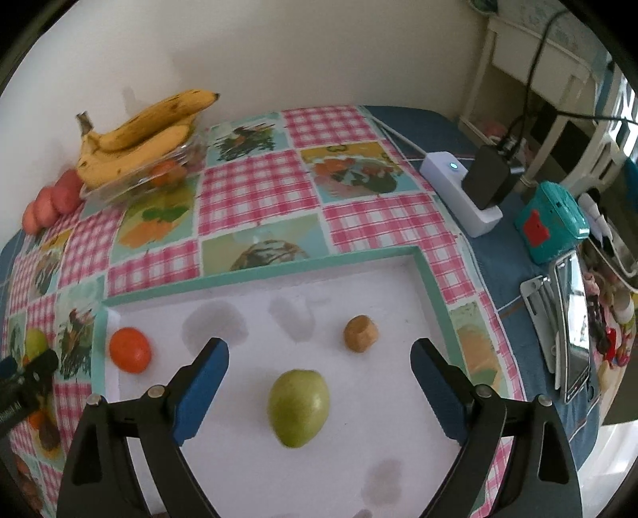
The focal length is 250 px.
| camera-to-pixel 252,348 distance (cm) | 17.4 |
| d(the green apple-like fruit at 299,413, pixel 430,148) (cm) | 37.0 |
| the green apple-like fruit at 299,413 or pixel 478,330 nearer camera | green apple-like fruit at 299,413 |
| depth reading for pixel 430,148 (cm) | 30.6 |
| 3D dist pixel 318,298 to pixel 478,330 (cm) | 15.0 |
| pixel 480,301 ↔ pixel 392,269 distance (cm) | 9.7 |
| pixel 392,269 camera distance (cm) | 20.4 |
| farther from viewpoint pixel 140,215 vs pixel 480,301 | pixel 140,215 |
